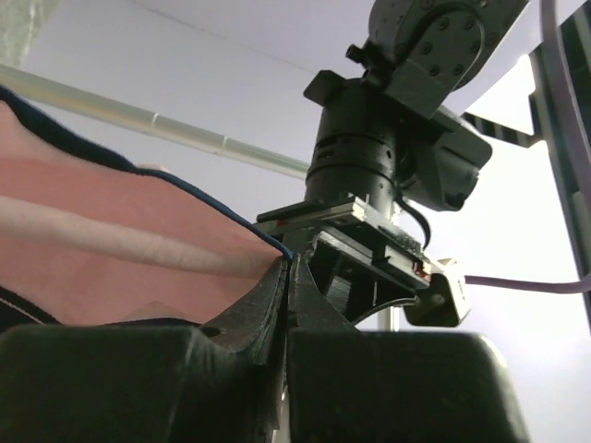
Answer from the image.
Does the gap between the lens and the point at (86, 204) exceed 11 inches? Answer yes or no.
no
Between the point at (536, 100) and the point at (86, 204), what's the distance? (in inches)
115.1
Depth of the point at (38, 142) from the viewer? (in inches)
5.6
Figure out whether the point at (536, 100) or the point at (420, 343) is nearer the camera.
point at (420, 343)
